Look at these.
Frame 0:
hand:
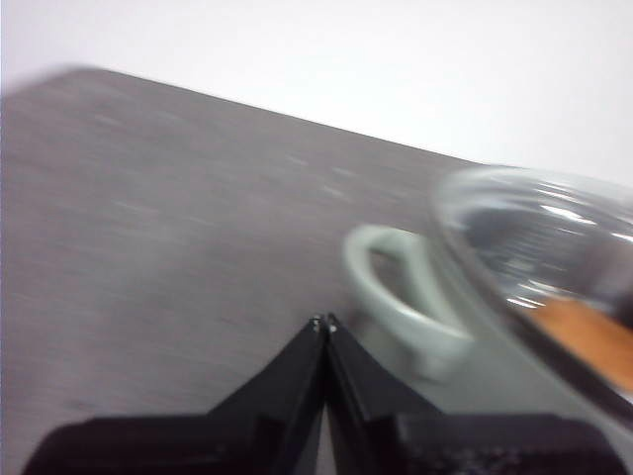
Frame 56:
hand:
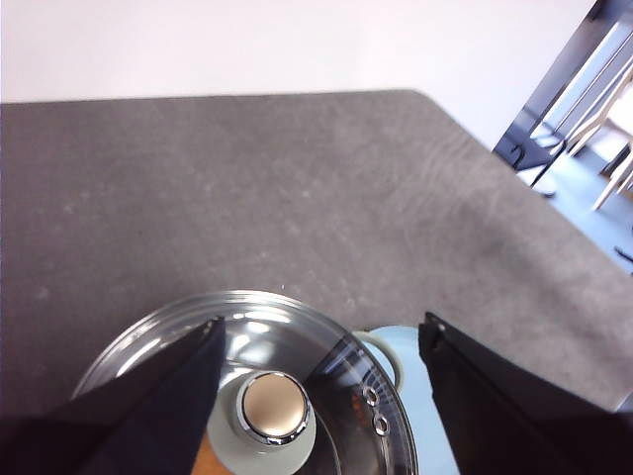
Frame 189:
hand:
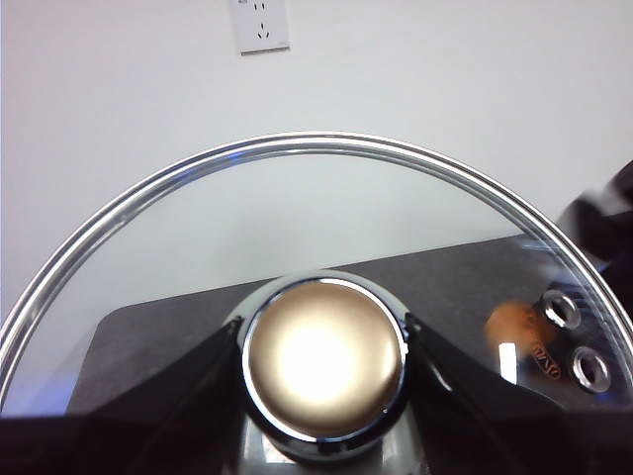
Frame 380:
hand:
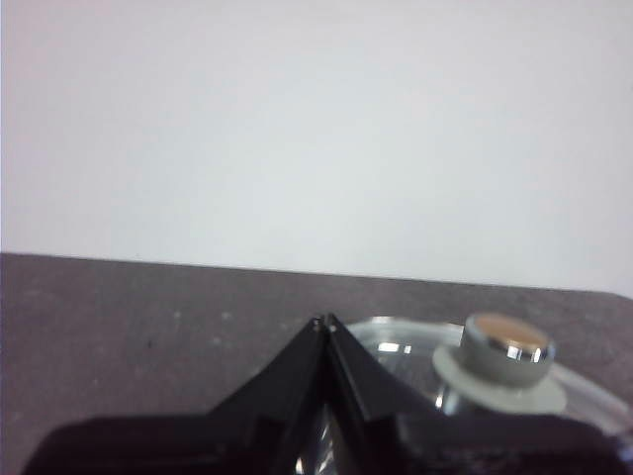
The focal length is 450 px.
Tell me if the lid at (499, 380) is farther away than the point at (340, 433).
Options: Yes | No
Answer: Yes
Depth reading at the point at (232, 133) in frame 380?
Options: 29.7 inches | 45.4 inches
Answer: 29.7 inches
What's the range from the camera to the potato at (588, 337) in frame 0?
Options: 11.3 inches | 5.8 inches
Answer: 11.3 inches
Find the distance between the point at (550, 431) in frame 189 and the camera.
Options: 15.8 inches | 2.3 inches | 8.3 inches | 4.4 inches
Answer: 2.3 inches
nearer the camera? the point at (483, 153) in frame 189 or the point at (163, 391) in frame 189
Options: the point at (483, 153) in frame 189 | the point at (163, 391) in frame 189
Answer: the point at (163, 391) in frame 189
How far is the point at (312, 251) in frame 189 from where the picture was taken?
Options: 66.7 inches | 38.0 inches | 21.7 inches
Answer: 38.0 inches
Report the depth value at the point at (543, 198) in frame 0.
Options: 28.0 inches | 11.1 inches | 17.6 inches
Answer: 11.1 inches
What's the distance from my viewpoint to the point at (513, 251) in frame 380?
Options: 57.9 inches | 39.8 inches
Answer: 39.8 inches
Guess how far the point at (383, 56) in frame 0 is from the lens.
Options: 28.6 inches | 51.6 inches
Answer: 28.6 inches
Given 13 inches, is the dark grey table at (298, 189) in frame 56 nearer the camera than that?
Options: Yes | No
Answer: No
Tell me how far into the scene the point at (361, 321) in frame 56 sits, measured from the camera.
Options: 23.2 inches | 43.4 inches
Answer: 23.2 inches
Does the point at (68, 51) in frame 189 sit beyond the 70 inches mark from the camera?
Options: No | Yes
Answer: No
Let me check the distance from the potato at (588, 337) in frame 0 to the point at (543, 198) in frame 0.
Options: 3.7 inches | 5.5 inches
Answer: 3.7 inches
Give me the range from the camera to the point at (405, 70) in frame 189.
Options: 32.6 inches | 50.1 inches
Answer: 32.6 inches
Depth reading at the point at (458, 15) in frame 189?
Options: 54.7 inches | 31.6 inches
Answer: 31.6 inches
